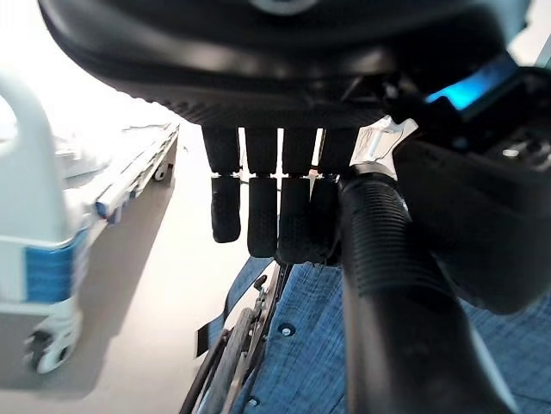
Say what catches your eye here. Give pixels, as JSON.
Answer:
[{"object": "push handle", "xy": [388, 284]}]

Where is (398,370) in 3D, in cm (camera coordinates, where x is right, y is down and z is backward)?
(1.9, 2.6, -4.4)

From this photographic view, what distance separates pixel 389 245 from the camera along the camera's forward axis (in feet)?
0.21

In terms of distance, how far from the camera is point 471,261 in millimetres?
61

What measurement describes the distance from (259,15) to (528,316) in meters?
0.22

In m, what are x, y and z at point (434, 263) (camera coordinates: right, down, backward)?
(0.036, 0.012, -0.064)

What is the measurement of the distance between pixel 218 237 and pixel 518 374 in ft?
0.72

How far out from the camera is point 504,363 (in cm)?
17.4

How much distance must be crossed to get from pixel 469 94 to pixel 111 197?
52.9 centimetres

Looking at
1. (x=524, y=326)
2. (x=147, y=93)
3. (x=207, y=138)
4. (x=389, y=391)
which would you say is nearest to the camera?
(x=389, y=391)

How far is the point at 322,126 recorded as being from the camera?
82 mm

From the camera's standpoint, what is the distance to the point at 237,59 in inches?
2.14

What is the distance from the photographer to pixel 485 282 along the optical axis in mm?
61

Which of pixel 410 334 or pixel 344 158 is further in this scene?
pixel 344 158

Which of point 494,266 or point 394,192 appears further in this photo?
point 394,192

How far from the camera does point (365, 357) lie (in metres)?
0.05

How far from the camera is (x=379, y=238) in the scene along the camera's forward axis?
0.07 meters

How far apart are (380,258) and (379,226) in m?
0.01
